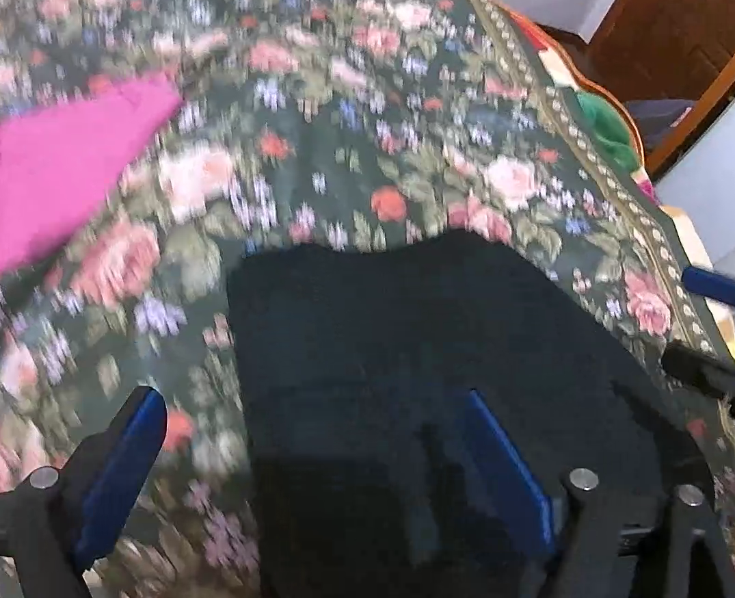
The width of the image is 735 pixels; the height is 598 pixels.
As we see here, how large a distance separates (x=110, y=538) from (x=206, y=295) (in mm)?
161

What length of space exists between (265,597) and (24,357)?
211mm

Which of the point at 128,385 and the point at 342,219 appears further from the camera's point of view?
the point at 342,219

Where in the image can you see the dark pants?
(415,332)

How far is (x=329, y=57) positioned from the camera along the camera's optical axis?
0.336 meters

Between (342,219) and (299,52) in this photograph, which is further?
(299,52)

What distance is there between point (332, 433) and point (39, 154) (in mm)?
343

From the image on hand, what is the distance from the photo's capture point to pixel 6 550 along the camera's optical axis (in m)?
0.044

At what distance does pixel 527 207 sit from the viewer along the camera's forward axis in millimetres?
333

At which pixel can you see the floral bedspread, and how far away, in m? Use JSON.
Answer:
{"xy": [312, 79], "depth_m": 0.296}

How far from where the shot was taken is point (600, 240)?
12.37 inches

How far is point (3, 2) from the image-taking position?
283 mm

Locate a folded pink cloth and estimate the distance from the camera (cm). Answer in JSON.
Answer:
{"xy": [37, 167], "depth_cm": 26.2}

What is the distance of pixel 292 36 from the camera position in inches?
13.30

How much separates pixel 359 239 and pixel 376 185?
0.048 metres

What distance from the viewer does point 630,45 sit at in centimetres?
150.1

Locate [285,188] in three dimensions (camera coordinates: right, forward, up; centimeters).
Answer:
(-5.1, 25.7, 7.0)

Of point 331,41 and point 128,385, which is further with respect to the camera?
point 331,41

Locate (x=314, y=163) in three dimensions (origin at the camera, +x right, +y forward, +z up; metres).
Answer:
(-0.035, 0.271, 0.092)

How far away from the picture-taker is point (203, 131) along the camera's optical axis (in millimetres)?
254
